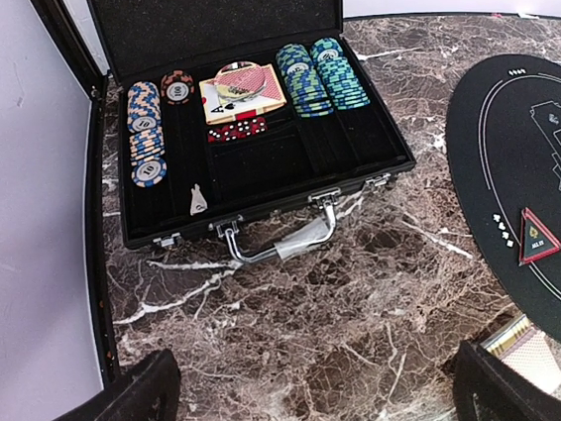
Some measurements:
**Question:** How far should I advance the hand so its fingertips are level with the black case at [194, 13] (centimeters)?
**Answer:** approx. 33.2 centimeters

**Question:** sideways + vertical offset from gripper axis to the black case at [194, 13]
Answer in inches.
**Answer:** left 5.4 inches, then up 5.3 inches

